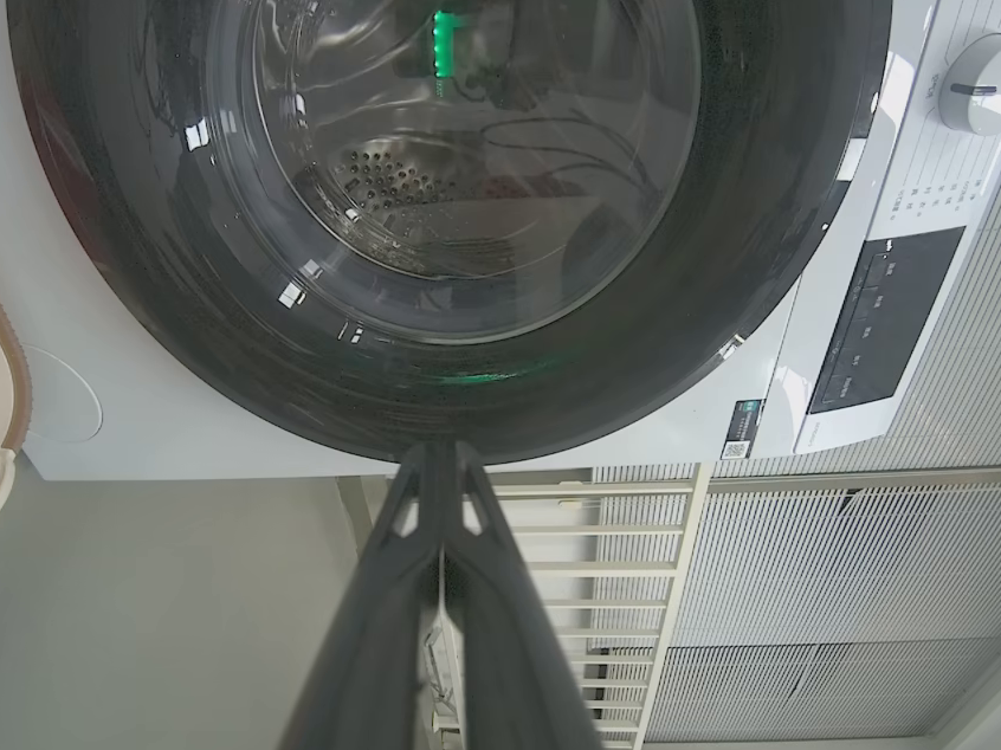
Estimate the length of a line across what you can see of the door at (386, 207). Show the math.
Physical size: about 47.7 cm
Edge pixels: (62, 207), (835, 207)
Size in pixels = 835 - 62 = 773 px
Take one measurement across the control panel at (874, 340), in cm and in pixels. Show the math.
Physical size: about 15.1 cm
Edge pixels: (849, 407), (915, 234)
Size in pixels = sqrt((915 - 849)^2 + (407 - 234)^2) = 185 px
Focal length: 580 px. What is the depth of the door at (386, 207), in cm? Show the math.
Depth = focal length * physical size / size in pixels = 580 * 47.7 / 773 = 35.8 cm
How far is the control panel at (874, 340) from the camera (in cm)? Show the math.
Depth = focal length * physical size / size in pixels = 580 * 15.1 / 185 = 47.3 cm
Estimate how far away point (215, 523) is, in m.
0.986
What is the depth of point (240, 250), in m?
0.397
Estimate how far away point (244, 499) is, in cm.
110.2
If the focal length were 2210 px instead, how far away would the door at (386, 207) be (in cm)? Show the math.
Depth = focal length * physical size / size in pixels = 2210 * 47.7 / 773 = 136.4 cm
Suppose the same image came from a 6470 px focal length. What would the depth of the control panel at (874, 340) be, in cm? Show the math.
Depth = focal length * physical size / size in pixels = 6470 * 15.1 / 185 = 528.1 cm
